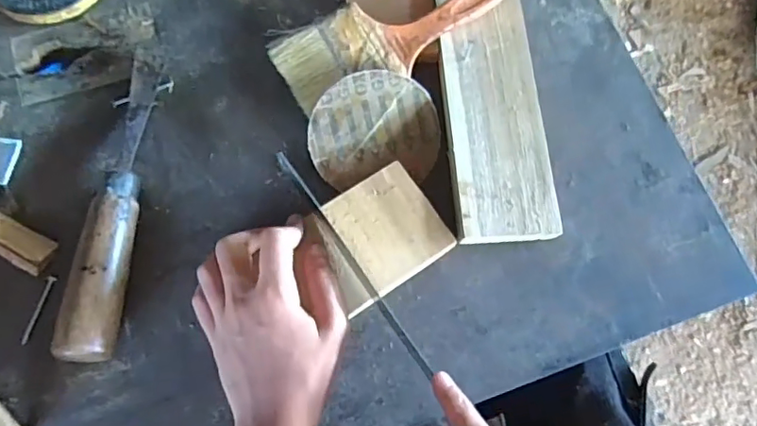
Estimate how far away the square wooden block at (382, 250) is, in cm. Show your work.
Edges: (341, 302), (449, 228)
Real size ≈ 8.6 cm
Apparent size = √((449 - 341)² + (302 - 228)²) = 131 px
Focal length ≈ 550 px
Distance = focal length · real size / apparent size = 550 · 8.6 / 131 = 36.1 cm
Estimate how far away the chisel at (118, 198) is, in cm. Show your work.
Edges: (153, 64), (78, 362)
Real size ≈ 20.2 cm
Apparent size = √((153 - 78)² + (362 - 64)²) = 307 px
Distance = focal length · real size / apparent size = 550 · 20.2 / 307 = 36.2 cm
